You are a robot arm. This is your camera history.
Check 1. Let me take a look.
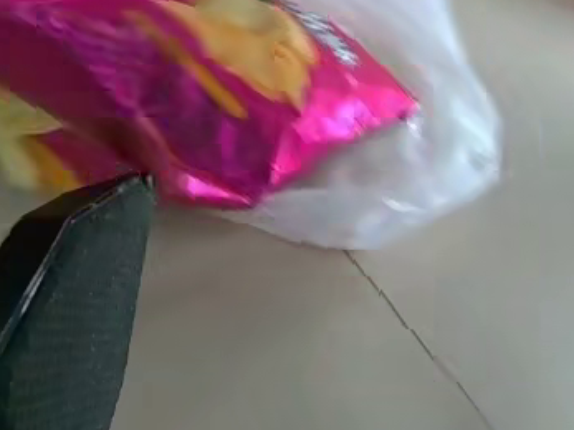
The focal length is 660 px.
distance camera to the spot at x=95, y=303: 80 mm.
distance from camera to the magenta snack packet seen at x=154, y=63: 127 mm.
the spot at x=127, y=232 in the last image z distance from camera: 94 mm.
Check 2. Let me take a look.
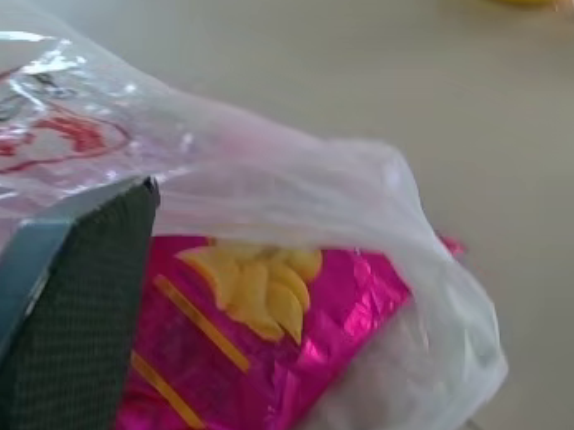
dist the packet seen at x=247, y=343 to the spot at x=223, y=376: 10 mm.
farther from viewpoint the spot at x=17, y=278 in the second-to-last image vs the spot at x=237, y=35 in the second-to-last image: The spot at x=237, y=35 in the second-to-last image.
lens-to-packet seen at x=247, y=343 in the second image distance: 182 mm.
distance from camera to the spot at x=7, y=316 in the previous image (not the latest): 64 mm.
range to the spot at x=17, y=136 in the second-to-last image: 138 mm.
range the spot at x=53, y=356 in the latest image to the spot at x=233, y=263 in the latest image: 124 mm.
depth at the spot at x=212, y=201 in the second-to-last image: 131 mm.
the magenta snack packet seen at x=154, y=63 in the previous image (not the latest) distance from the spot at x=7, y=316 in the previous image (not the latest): 74 mm.
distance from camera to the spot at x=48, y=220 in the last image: 77 mm.
